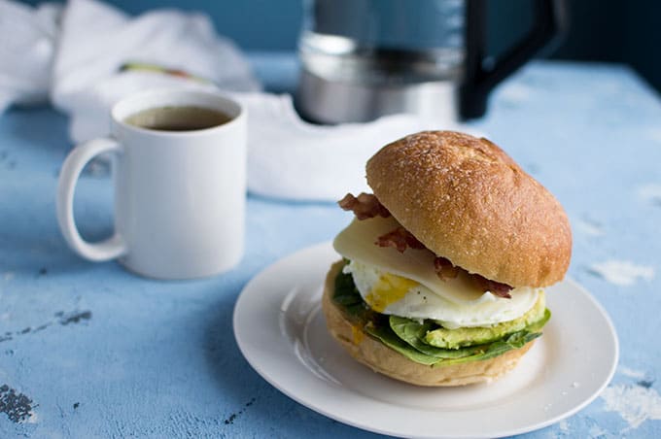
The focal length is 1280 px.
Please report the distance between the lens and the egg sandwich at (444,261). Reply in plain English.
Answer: The egg sandwich at (444,261) sits about 0.614m away.
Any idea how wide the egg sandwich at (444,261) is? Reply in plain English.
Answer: My estimate is 0.114m.
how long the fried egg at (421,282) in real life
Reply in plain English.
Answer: My estimate is 0.096m.
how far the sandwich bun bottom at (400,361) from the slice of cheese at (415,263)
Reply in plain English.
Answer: ~0.049m
